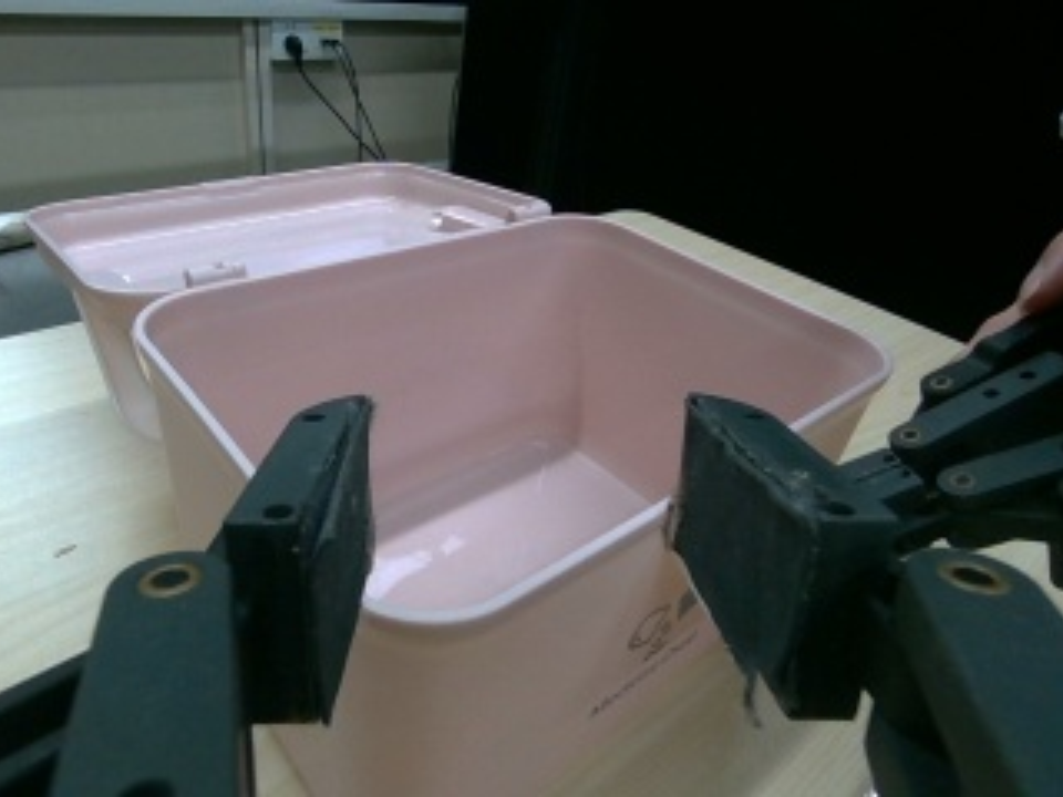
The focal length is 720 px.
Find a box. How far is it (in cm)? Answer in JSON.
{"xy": [526, 337], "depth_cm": 35.4}
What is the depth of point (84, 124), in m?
1.42
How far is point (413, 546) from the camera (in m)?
0.33
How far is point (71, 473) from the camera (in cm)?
34.7
